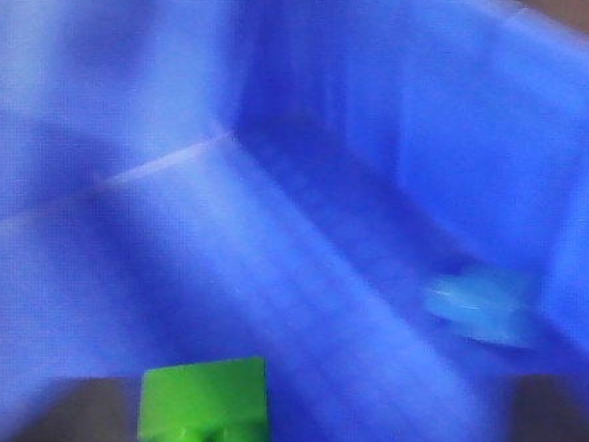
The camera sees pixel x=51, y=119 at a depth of 18 in.
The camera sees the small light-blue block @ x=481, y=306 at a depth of 15 in.
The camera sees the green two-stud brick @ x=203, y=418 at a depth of 13 in.
